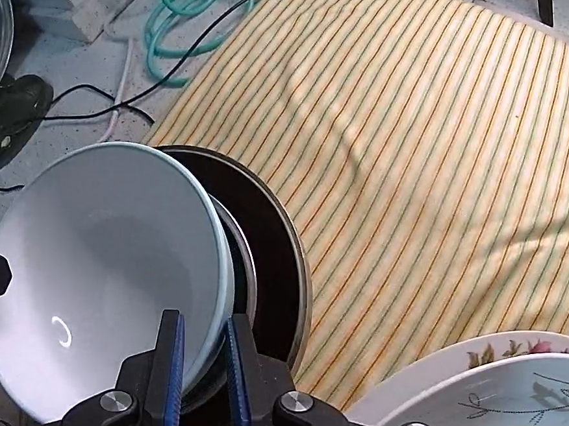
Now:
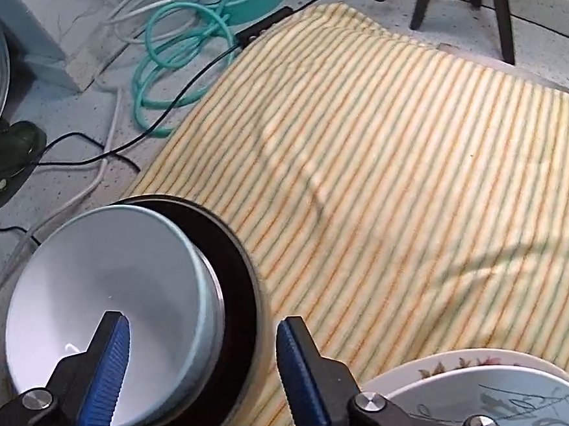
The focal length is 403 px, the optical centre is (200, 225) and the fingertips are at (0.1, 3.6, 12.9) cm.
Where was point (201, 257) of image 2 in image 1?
[224, 214]
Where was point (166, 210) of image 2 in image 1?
[187, 163]
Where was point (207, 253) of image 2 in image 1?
[232, 209]
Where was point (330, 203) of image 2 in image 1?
[367, 159]
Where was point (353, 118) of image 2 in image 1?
[388, 69]
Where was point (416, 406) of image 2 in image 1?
[467, 394]
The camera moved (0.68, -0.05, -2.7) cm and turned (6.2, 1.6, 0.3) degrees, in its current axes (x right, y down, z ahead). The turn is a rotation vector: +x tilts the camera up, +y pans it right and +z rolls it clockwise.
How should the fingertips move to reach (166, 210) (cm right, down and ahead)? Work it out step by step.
Same point in image 1: (187, 163)
Lens distortion: small
Without the rotation = (187, 163) rotated by (-6.2, -1.6, -0.3) degrees = (176, 207)
Shift in x = 176 − 166 = 10 px
Pixels from centre = 176 − 200 = -24 px
Depth = (focal length × move right − pixels from centre × move ahead) / shift = (403 × 0.68 − (-24) × (-2.7)) / 10 = (274.04 − 64.8) / 10 = 209.24 / 10 = 20.9 cm
Right of the camera = (x − centre x) × depth / focal length = (166 − 200) × 20.9 / 403 = -1.8 cm
Down from the camera = (y − centre y) × depth / focal length = (210 − 225) × 20.9 / 403 = -0.8 cm
Offset = (right, down, depth) − fingertips = (-1.8, -0.8, 20.9) − (0.1, 3.6, 12.9) = (-1.9, -4.4, 8.0) cm
If I closed now, would that point be between the fingertips? no
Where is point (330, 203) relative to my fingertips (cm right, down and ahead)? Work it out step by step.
Same point in image 1: (367, 159)
Lens distortion: too large to triangulate
Depth by eye ≈ 24.6 cm
Right of the camera ≈ 8.3 cm
Down from the camera ≈ -1.4 cm
Offset = (right, down, depth) − fingertips = (8.3, -1.4, 24.6) − (0.1, 3.6, 12.9) = (8.2, -5.0, 11.7) cm
If I closed now, would that point be between the fingertips? no
